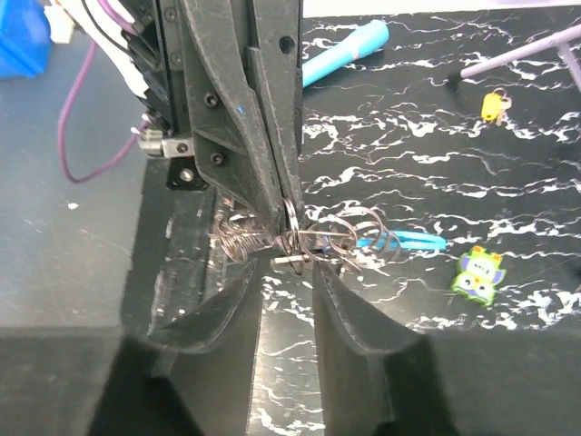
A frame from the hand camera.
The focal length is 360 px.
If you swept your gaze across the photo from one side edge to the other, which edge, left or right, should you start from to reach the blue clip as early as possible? Right.
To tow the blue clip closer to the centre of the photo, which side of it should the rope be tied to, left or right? Left.
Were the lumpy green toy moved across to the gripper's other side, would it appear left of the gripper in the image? Yes.
